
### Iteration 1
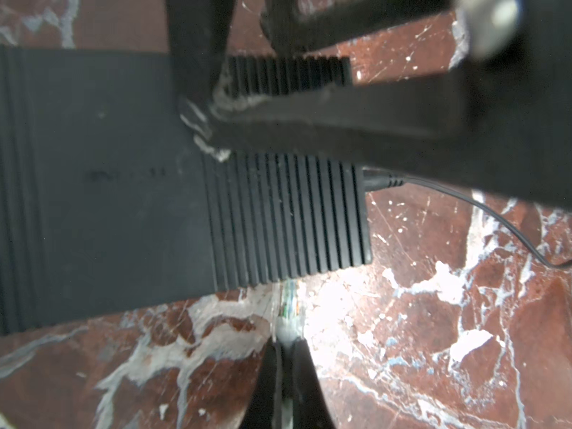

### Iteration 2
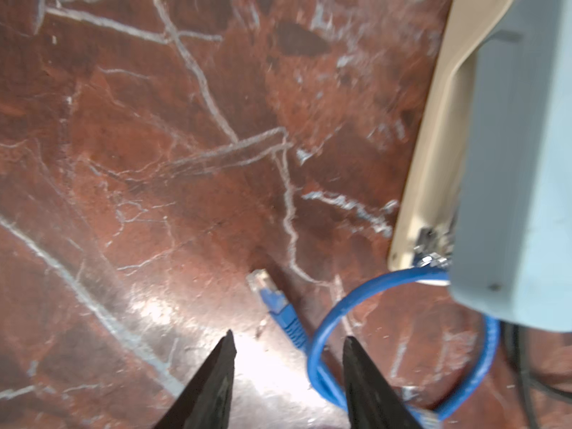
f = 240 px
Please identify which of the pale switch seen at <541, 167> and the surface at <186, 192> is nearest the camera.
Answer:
pale switch seen at <541, 167>
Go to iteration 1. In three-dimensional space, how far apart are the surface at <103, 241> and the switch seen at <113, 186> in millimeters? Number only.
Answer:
14
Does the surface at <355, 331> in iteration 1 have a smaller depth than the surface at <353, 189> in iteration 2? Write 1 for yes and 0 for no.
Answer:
1
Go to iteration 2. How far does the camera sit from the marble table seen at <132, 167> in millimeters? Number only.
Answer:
116
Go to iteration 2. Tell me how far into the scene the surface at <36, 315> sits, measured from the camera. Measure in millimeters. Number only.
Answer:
119
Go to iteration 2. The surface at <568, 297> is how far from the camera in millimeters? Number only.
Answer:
77
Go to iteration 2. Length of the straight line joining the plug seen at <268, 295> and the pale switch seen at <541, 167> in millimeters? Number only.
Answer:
113
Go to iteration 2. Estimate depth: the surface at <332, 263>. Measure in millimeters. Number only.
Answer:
136
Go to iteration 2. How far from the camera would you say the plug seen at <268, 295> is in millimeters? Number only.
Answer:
122
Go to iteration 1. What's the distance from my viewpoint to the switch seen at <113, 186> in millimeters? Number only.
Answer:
63
